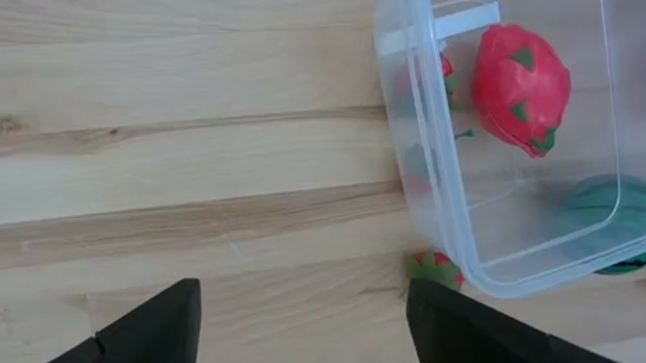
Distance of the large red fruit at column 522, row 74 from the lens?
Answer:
0.236 metres
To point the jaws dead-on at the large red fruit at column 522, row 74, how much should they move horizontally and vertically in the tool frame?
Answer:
0.124 metres right, 0.049 metres up
